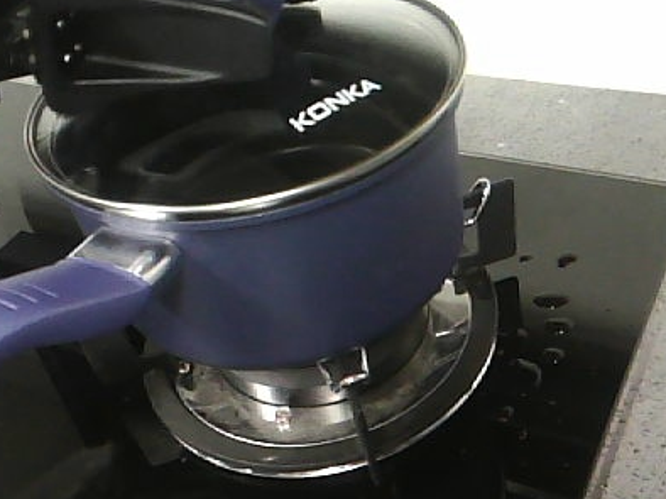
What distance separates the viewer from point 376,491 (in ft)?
1.16

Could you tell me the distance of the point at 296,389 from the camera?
374 mm

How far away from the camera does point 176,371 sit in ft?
1.38

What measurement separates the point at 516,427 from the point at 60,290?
205 millimetres

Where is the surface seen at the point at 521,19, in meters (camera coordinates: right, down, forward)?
(0.129, -0.157, 0.566)

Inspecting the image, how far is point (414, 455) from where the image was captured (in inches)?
14.24

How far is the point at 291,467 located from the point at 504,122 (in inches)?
11.59

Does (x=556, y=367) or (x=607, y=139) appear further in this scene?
(x=607, y=139)

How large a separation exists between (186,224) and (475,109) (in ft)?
1.15

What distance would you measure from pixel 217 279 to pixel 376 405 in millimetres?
124

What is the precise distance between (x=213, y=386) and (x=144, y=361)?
5.2 cm

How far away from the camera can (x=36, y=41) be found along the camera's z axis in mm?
262

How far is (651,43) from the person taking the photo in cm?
52.9

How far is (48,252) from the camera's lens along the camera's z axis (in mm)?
526

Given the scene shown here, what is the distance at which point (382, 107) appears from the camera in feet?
0.98

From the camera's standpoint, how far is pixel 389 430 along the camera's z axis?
36.8 centimetres

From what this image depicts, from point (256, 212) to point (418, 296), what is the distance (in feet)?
0.30

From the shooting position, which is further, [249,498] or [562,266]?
[562,266]

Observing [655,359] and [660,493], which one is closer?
[660,493]

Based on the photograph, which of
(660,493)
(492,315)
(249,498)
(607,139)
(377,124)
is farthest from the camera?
(607,139)

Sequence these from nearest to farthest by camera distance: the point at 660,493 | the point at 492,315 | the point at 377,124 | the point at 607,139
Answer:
the point at 377,124
the point at 660,493
the point at 492,315
the point at 607,139

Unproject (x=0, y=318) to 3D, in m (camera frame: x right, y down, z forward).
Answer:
(-0.090, 0.019, 0.236)

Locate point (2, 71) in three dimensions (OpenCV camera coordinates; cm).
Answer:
(-10.1, -5.4, 26.9)
